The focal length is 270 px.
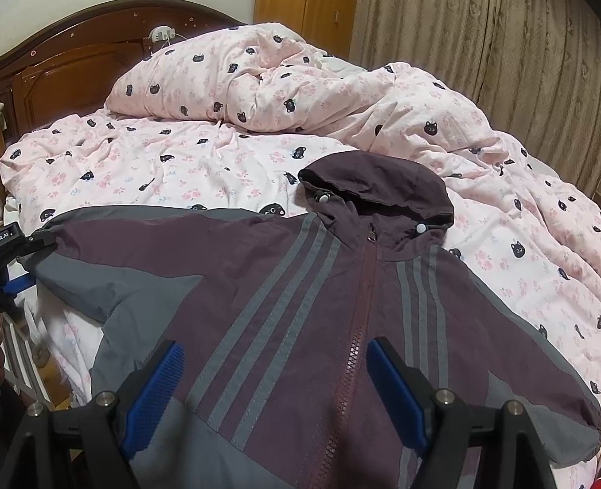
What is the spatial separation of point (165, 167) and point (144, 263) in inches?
11.16

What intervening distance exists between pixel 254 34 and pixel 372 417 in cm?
87.8

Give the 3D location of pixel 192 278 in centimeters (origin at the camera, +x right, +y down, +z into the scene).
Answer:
(-9.0, 2.7, 21.3)

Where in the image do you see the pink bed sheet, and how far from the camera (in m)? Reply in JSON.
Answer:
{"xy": [158, 156], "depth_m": 0.456}

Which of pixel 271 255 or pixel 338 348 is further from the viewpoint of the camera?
pixel 271 255

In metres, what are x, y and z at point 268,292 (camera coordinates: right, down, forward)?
(-0.025, 0.039, 0.216)

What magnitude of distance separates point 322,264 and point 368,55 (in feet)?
7.17

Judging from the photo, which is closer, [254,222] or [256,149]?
[254,222]

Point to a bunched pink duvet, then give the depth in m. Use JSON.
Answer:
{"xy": [326, 80], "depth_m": 0.502}

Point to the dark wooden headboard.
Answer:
[60, 58]

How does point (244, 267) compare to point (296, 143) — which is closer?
point (244, 267)

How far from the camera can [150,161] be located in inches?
17.36

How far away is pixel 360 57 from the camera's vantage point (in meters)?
1.78

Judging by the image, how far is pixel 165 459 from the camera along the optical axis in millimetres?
111

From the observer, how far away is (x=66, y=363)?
176 millimetres

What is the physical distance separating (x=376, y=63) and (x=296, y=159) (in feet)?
6.14

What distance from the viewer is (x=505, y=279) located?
0.31m

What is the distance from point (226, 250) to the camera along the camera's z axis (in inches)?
9.61

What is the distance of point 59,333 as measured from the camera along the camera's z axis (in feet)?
0.61

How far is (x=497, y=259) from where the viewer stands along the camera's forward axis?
1.075ft
